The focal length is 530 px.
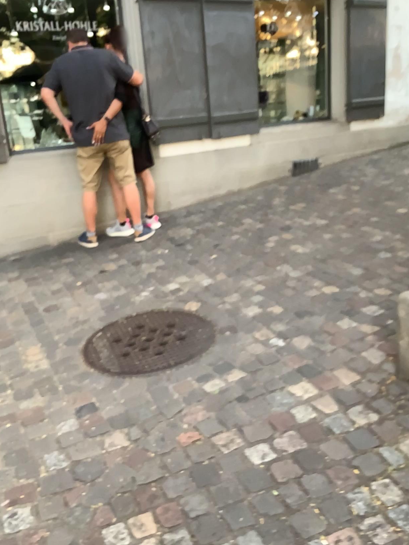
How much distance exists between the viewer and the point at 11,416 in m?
2.28

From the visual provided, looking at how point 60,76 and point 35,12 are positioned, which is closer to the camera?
point 60,76

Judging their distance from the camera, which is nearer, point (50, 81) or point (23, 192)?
point (50, 81)

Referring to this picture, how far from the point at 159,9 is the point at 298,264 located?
275 centimetres

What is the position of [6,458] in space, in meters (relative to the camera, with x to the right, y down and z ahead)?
(-0.75, 0.70, 2.03)

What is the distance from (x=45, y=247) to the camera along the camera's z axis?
4.54m

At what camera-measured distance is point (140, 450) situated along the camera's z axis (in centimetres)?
201

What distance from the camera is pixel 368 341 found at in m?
2.57

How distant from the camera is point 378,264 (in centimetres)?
344

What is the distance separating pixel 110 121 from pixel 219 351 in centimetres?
240

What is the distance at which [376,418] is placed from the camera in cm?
208

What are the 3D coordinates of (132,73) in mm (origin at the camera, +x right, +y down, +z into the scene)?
(-573, -1584, 4228)

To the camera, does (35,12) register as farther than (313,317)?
Yes

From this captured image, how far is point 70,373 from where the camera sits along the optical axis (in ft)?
8.44

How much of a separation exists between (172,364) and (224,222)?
2.25m

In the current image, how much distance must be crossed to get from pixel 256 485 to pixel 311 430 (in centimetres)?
34

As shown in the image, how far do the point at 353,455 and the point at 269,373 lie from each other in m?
0.59

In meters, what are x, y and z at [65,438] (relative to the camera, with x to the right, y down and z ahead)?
(-0.55, 0.65, 2.12)

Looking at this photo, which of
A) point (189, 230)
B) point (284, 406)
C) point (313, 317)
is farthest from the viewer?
point (189, 230)

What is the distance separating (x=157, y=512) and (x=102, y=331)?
1.37 metres

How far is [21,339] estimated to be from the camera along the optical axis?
2964 millimetres

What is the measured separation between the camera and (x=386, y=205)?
459 centimetres

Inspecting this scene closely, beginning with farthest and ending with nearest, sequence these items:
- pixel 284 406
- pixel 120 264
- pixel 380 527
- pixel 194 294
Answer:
pixel 120 264 → pixel 194 294 → pixel 284 406 → pixel 380 527
